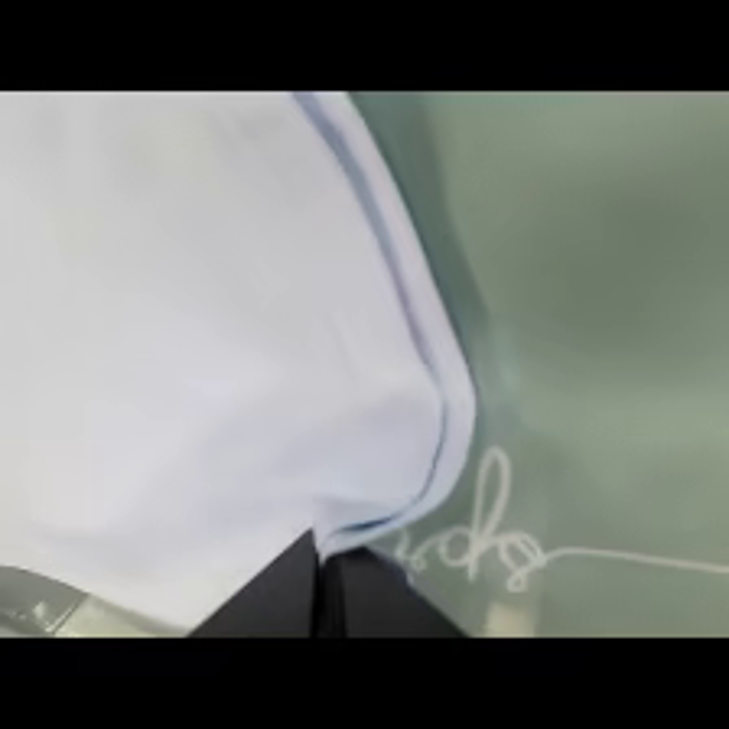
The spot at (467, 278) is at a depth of one hundred fifty-six millimetres.
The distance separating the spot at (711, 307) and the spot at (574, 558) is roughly seventy-five millimetres.
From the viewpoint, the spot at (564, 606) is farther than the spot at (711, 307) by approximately sixty-one millimetres.
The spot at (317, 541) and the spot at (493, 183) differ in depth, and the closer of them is the spot at (493, 183).
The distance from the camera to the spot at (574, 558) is one hundred eighty-four millimetres.
